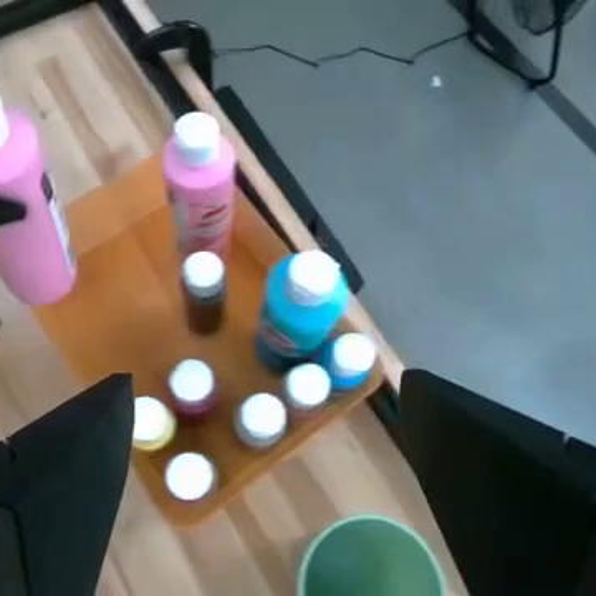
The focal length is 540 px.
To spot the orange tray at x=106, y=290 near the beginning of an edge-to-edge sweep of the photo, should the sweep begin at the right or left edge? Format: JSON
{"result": "left"}
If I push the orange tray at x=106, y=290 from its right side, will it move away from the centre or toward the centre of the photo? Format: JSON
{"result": "away from the centre"}
